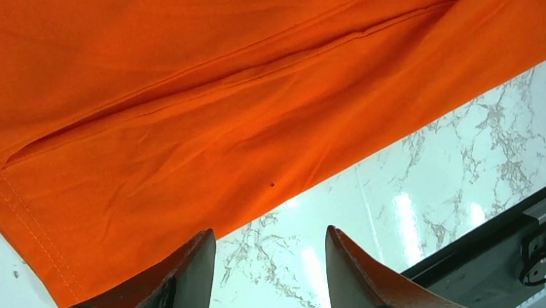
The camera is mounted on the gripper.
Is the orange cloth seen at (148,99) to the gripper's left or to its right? Left.
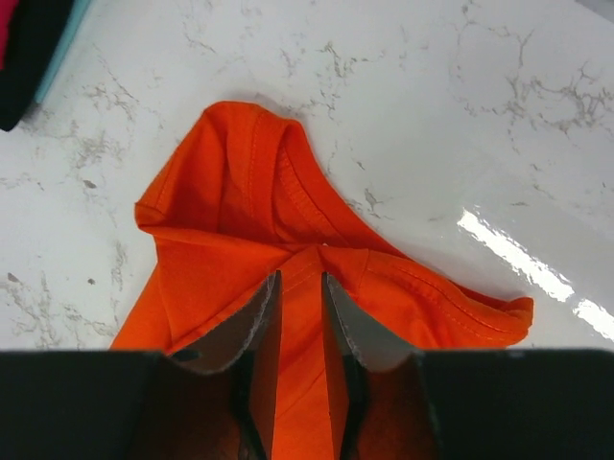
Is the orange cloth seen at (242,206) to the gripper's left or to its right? Left.
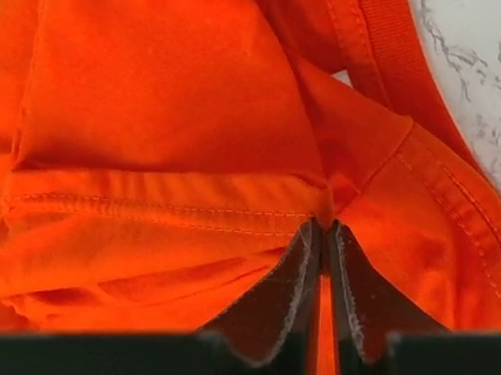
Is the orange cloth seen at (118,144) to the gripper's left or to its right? Left.
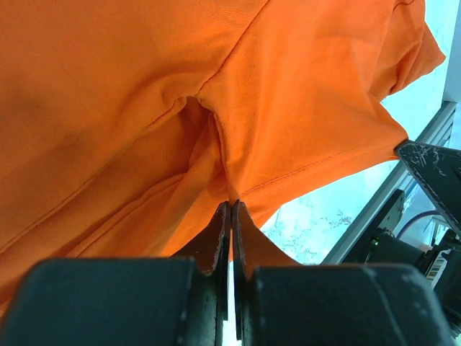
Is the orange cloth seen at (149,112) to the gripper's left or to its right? Left.
